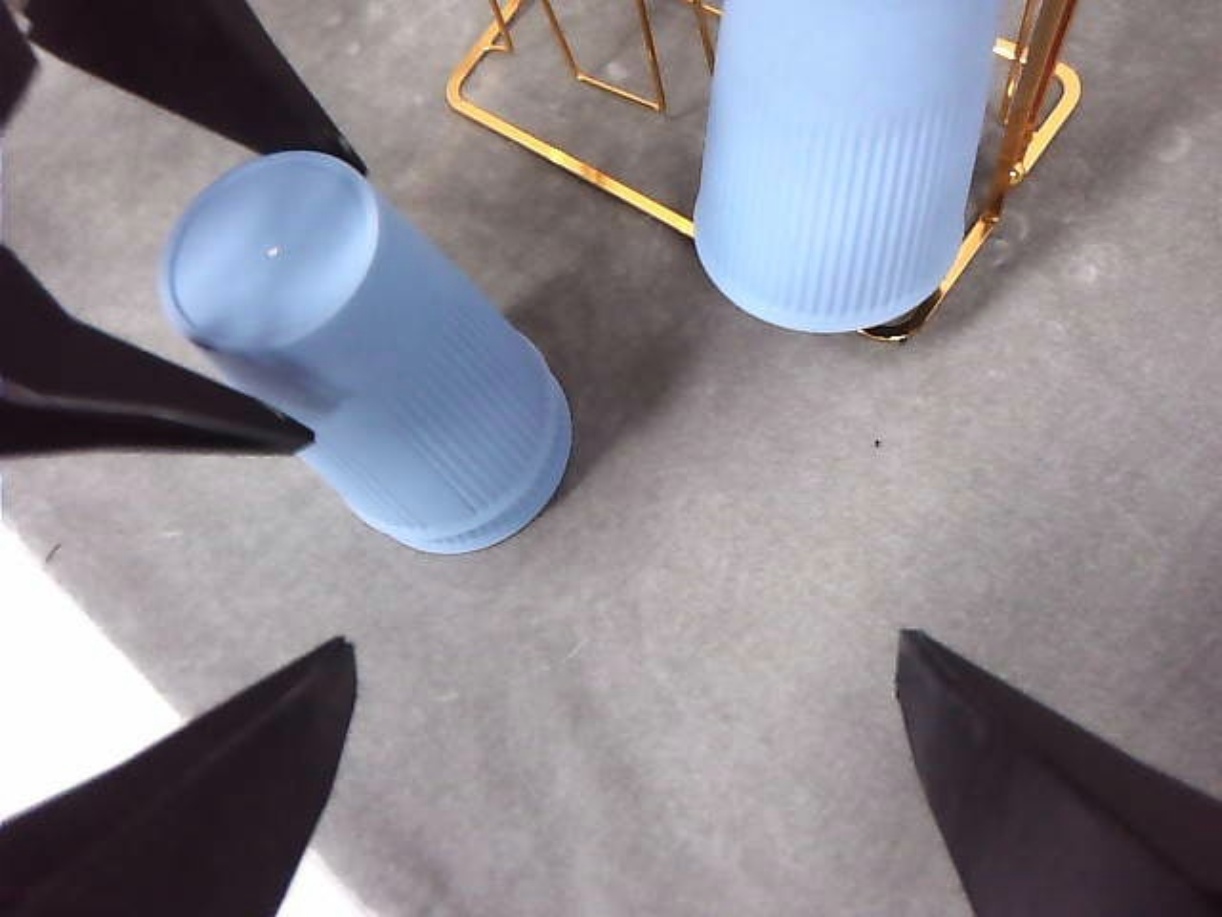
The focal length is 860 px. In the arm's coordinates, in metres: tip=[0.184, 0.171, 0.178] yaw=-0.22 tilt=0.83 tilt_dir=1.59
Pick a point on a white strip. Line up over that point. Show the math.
White strip: pixel (79, 707)
Where the gripper would land: (755, 761)
Offset right in the picture ≈ -0.240 m
Offset up in the picture ≈ 0.020 m
Picture right, in the arm's axes = (cos(yaw), sin(yaw)) = (cos(-0.22), sin(-0.22)) = (0.976, -0.218)
Picture up, in the arm's axes = (-sin(yaw), cos(yaw)) = (0.218, 0.976)
Move = offset right * picture right + offset up * picture up = -0.240 * (0.976, -0.218) + 0.020 * (0.218, 0.976) = (-0.230, 0.072) m
New position = tip + move = (0.184, 0.171) + (-0.230, 0.072) = (-0.046, 0.243) m
Length of the move = sqrt((-0.230)^2 + 0.072^2) = 0.241 m
Lined up before moving (within 0.02 m)? 0.241 >= 0.02, so no
